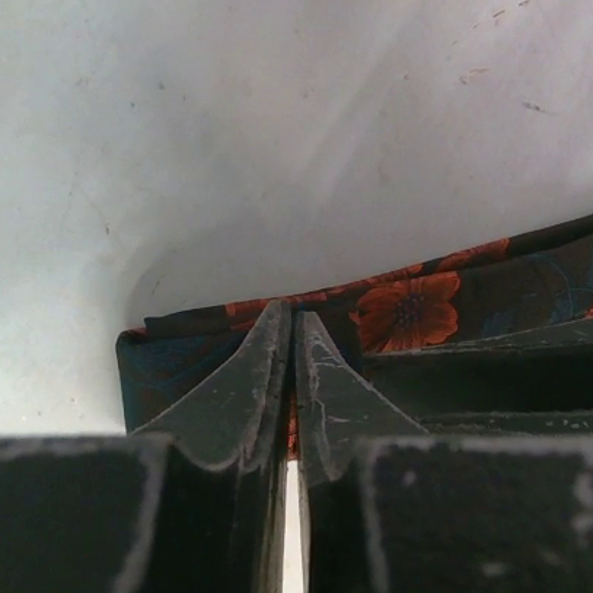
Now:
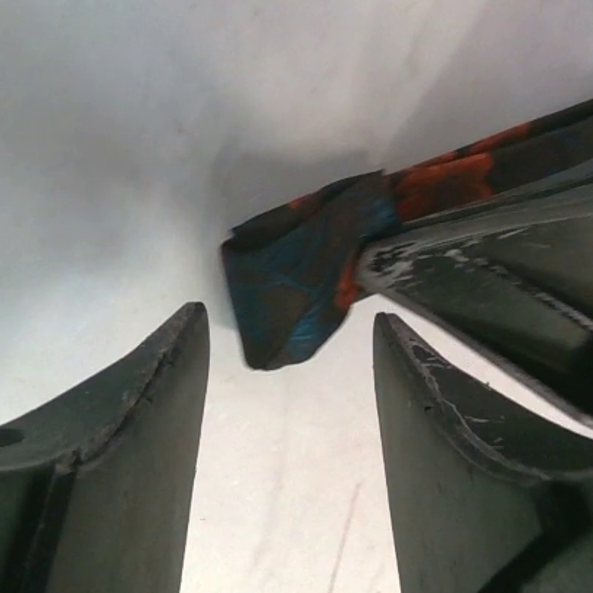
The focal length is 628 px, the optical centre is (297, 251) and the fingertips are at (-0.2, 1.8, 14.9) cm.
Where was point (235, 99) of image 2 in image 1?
[169, 200]
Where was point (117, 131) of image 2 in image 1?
[33, 228]
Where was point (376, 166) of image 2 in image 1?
[331, 279]
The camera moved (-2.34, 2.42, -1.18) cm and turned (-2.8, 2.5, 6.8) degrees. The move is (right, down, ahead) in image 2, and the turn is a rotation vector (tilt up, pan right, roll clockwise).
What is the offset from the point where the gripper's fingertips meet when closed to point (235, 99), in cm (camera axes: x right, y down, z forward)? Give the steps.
Same point in image 1: (169, 200)
Lens distortion: small
Corrected for the turn = (169, 200) rotated by (2.8, -2.5, -6.8) degrees = (133, 186)
Parallax in x = 133 - 235 = -102 px
Pixels from centre = 133 - 297 = -164 px
Depth = (focal length · move right - pixels from centre · move ahead) / parallax = (628 · (-2.34) - (-164) · (-1.18)) / (-102) = (-1469.52 - 193.52) / (-102) = -1663.04 / (-102) = 16.3 cm
Right of the camera = (x - centre x) · depth / focal length = (235 - 297) · 16.3 / 628 = -1.6 cm
Down from the camera = (y - centre y) · depth / focal length = (99 - 251) · 16.3 / 628 = -3.9 cm
From the fingertips = (right, down, depth) - fingertips = (-1.6, -3.9, 16.3) - (-0.2, 1.8, 14.9) = (-1.4, -5.7, 1.4) cm
Between the fingers? no
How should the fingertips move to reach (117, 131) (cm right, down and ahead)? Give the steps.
Same point in image 1: (33, 228)
Lens distortion: small
Corrected for the turn = (33, 228) rotated by (2.8, -2.5, -6.8) degrees = (-3, 230)
Parallax in x = -3 - 117 = -120 px
Pixels from centre = -3 - 297 = -300 px
Depth = (focal length · move right - pixels from centre · move ahead) / parallax = (628 · (-2.34) - (-300) · (-1.18)) / (-120) = (-1469.52 - 354) / (-120) = -1823.52 / (-120) = 15.2 cm
Right of the camera = (x - centre x) · depth / focal length = (117 - 297) · 15.2 / 628 = -4.4 cm
Down from the camera = (y - centre y) · depth / focal length = (131 - 251) · 15.2 / 628 = -2.9 cm
From the fingertips = (right, down, depth) - fingertips = (-4.4, -2.9, 15.2) - (-0.2, 1.8, 14.9) = (-4.2, -4.7, 0.3) cm
Between the fingers? no
